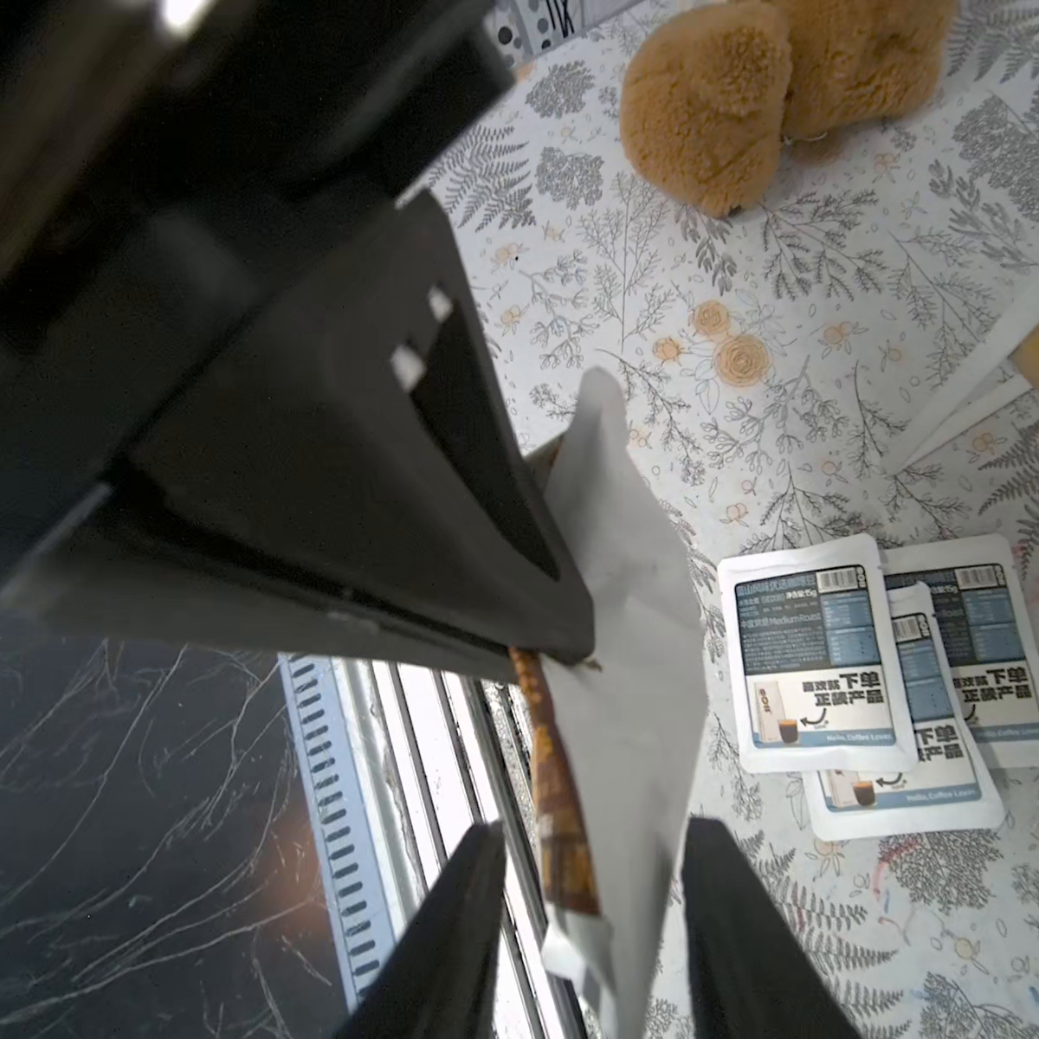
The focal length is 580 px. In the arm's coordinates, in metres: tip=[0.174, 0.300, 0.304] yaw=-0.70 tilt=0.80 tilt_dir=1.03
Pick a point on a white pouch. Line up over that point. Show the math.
White pouch: pixel (806, 615)
Spot straight below the gripper: (597, 851)
Error right in the picture ≈ 0.084 m
Error up in the picture ≈ 0.079 m
Picture right, in the arm's axes = (cos(yaw), sin(yaw)) = (cos(-0.70), sin(-0.70)) = (0.765, -0.644)
Picture up, in the arm's axes = (-sin(yaw), cos(yaw)) = (0.644, 0.765)
Move = error right · picture right + error up · picture up = 0.084 · (0.765, -0.644) + 0.079 · (0.644, 0.765) = (0.115, 0.006) m
Goal = tip + move = (0.174, 0.300) + (0.115, 0.006) = (0.289, 0.306) m
Length of the move = √(0.115² + 0.006²) = 0.115 m
Lined up to begin with (within 0.02 m)? 0.115 ≥ 0.02, so no
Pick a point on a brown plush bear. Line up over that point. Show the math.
Brown plush bear: pixel (743, 74)
Spot straight below the gripper: (597, 851)
Error right in the picture ≈ 0.063 m
Error up in the picture ≈ 0.380 m
Picture right, in the arm's axes = (cos(yaw), sin(yaw)) = (cos(-0.70), sin(-0.70)) = (0.765, -0.644)
Picture up, in the arm's axes = (-sin(yaw), cos(yaw)) = (0.644, 0.765)
Move = error right · picture right + error up · picture up = 0.063 · (0.765, -0.644) + 0.380 · (0.644, 0.765) = (0.293, 0.250) m
Goal = tip + move = (0.174, 0.300) + (0.293, 0.250) = (0.467, 0.550) m
Length of the move = √(0.293² + 0.250²) = 0.385 m
Lined up to begin with (within 0.02 m)? 0.385 ≥ 0.02, so no
